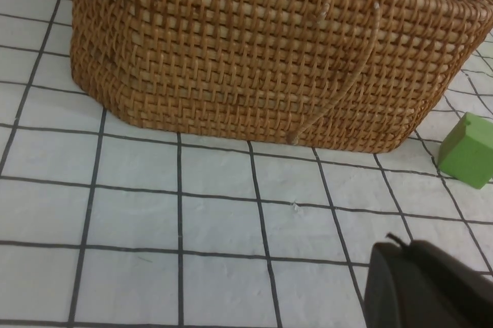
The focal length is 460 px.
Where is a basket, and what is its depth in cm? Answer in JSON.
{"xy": [249, 56], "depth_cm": 26.1}
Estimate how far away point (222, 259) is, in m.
0.243
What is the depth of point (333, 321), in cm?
23.3
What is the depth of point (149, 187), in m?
0.266
